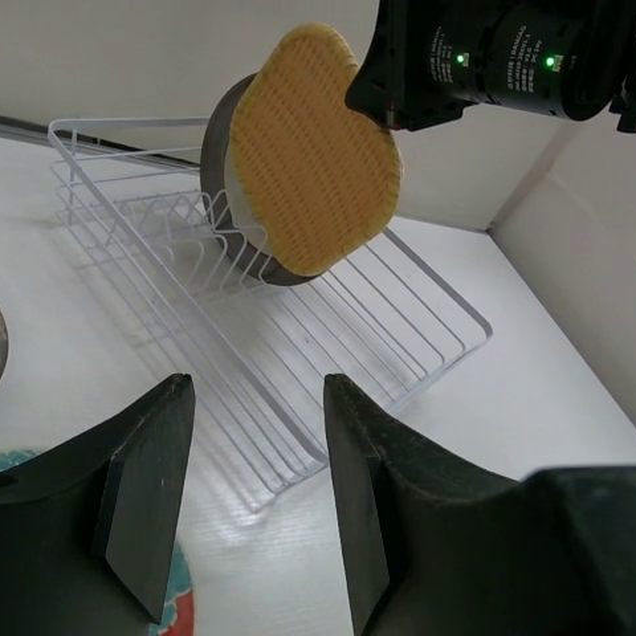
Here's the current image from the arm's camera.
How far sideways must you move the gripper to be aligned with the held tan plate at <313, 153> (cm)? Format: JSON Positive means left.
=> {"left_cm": -4.1}
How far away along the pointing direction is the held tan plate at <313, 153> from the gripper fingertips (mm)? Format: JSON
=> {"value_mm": 348}
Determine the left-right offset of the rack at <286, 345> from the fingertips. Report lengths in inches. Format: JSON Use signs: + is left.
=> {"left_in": -0.7}
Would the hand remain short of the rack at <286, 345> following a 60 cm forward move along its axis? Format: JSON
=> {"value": false}
